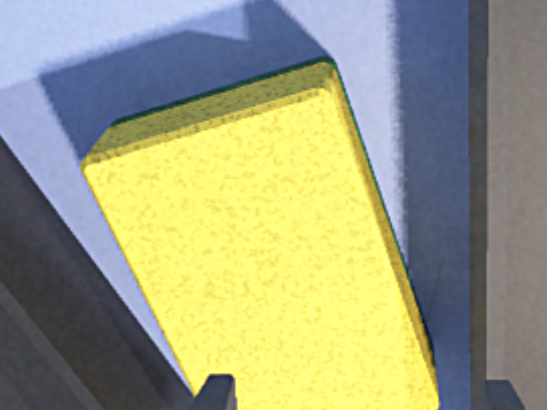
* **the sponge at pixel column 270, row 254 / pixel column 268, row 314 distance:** 21 mm.
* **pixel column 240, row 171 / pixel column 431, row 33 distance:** 69 mm.
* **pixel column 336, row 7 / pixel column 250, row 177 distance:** 56 mm.
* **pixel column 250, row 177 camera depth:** 235 mm.
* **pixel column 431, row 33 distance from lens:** 244 mm.
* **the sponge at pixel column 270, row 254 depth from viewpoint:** 245 mm.
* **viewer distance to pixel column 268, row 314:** 254 mm.
